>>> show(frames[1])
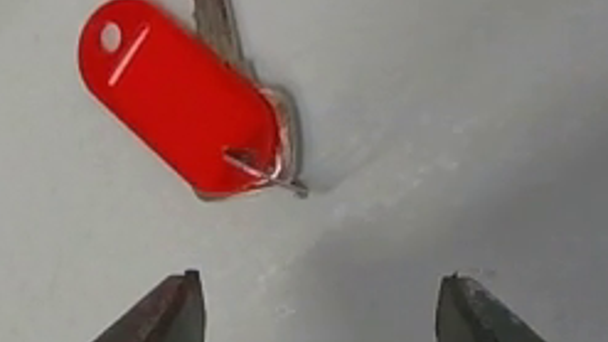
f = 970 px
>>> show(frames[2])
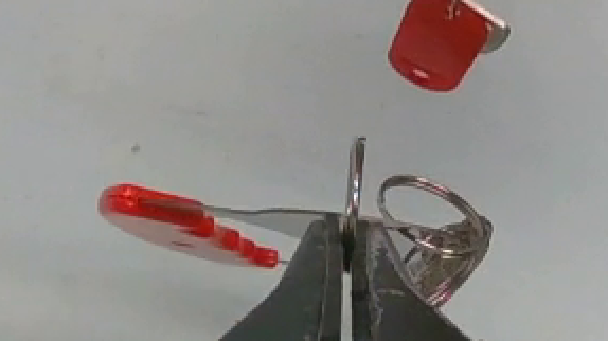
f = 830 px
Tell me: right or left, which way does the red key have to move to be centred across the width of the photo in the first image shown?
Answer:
Right
